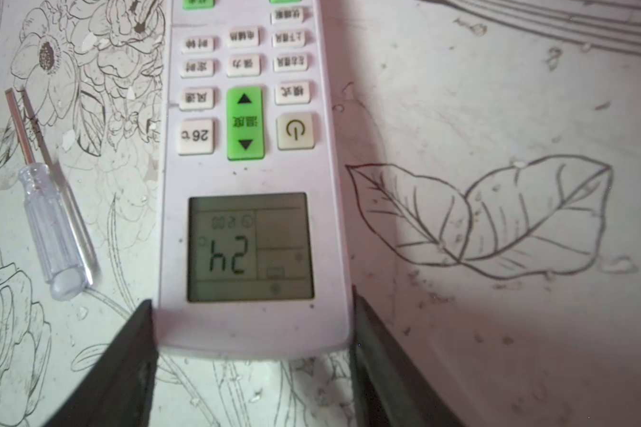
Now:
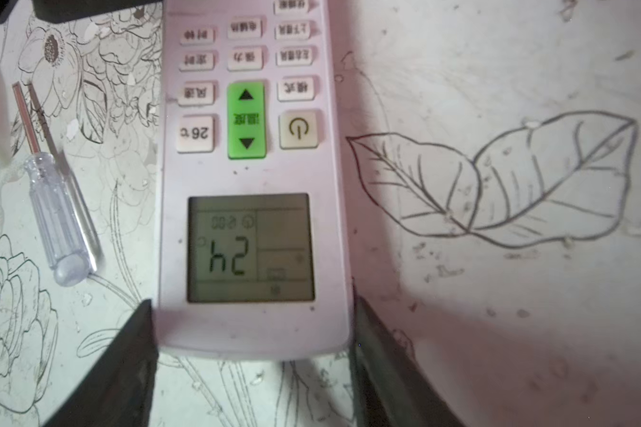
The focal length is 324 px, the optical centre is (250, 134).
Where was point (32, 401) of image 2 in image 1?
[23, 415]
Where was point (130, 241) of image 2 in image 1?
[128, 256]
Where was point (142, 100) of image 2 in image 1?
[142, 116]
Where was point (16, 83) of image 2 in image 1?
[9, 89]
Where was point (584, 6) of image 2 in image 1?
[568, 57]
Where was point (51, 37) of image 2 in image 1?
[46, 44]
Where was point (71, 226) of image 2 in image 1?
[67, 239]
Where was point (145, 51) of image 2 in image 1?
[146, 66]
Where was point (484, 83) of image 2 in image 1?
[476, 122]
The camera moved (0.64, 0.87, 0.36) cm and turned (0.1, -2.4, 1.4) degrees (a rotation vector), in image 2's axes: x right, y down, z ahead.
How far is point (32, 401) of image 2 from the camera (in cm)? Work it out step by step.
In image 1: (23, 415)
Lens distortion: small, but non-square pixels can throw off triangulation
Depth ≈ 16.6 cm
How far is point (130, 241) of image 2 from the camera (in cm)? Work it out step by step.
In image 1: (128, 256)
Lens distortion: small, but non-square pixels can throw off triangulation
Depth ≈ 15.1 cm
